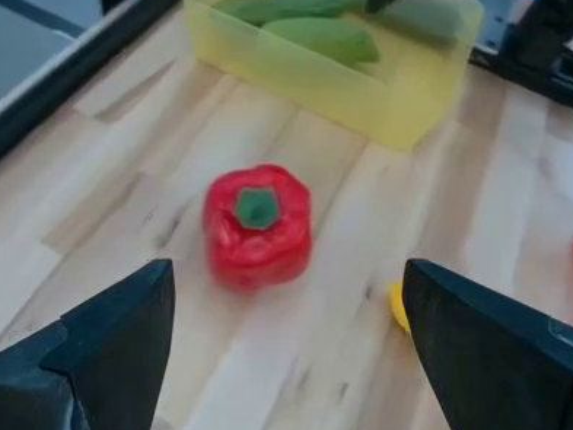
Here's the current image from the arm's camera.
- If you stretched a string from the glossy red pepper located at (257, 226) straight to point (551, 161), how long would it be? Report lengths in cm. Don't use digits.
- thirty-five centimetres
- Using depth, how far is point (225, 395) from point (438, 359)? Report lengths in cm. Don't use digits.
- twenty-four centimetres
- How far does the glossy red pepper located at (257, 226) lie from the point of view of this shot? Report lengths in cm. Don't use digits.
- twenty-nine centimetres
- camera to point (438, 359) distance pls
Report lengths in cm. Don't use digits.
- nine centimetres
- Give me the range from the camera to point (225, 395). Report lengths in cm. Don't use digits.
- thirty centimetres
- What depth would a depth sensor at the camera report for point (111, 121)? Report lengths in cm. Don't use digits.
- forty centimetres
